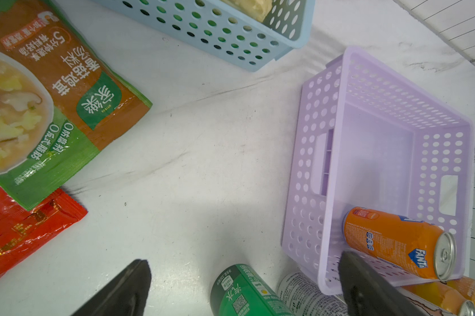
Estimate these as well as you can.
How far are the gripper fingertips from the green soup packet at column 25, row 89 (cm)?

19.9 centimetres

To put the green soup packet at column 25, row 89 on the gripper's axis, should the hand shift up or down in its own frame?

up

